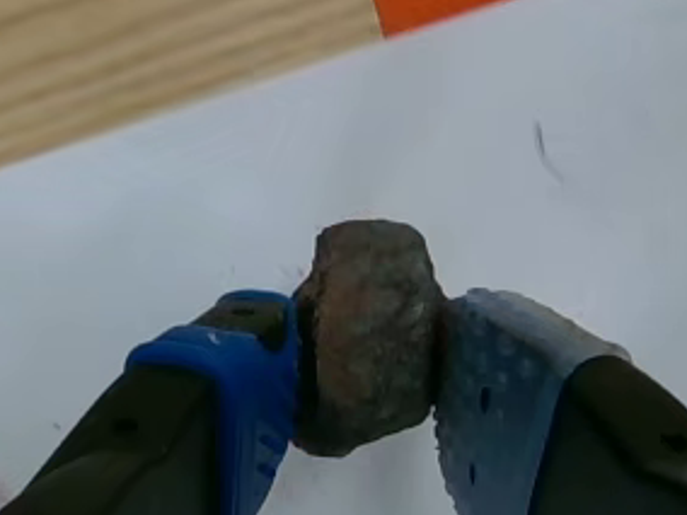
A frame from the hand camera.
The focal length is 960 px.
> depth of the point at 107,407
10.3 cm
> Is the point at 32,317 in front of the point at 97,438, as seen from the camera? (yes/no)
no
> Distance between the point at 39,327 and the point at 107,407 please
3.3 cm
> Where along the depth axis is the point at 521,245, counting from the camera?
14.0 cm
